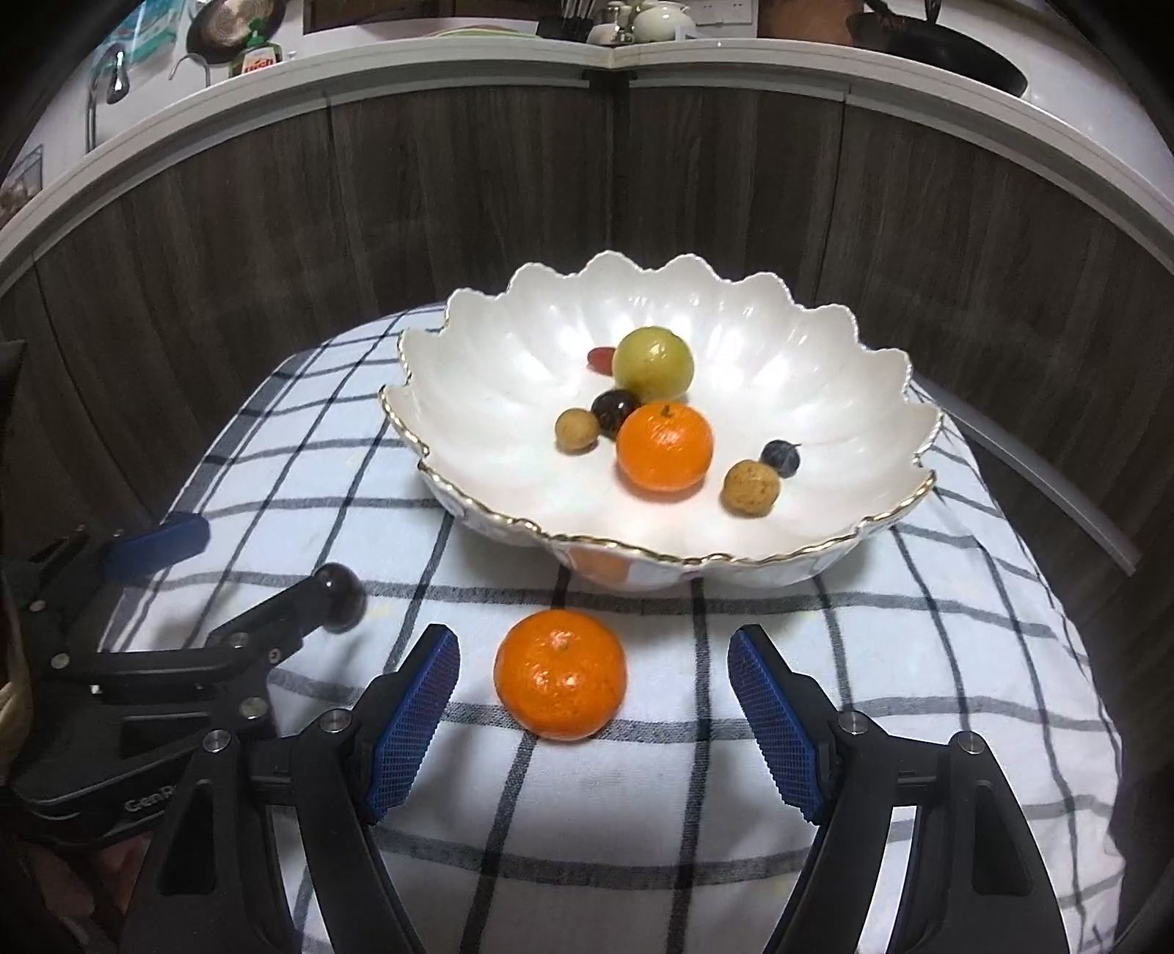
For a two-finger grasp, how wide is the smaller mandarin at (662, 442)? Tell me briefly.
0.045 meters or so.
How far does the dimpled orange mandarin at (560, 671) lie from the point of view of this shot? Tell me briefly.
Depth: 0.129 meters.
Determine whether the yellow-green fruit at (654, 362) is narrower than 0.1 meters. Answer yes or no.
Yes.
